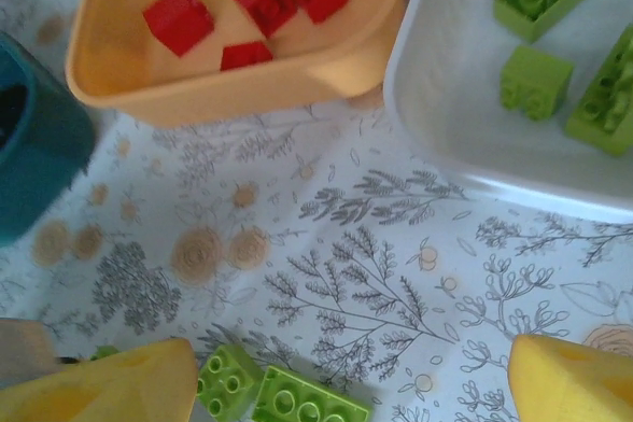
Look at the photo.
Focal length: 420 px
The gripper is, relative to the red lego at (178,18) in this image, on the right.
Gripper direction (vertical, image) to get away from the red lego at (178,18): down.
